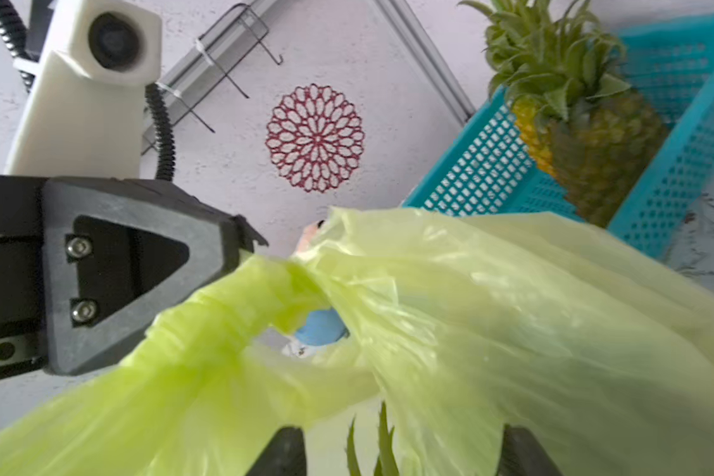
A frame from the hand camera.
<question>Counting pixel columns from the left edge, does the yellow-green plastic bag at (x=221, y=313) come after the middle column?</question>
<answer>no</answer>
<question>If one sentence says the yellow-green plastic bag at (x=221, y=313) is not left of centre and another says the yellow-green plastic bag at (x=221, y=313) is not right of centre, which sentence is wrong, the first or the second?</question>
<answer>the first</answer>
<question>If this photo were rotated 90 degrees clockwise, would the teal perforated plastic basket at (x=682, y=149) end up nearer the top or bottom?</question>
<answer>bottom</answer>
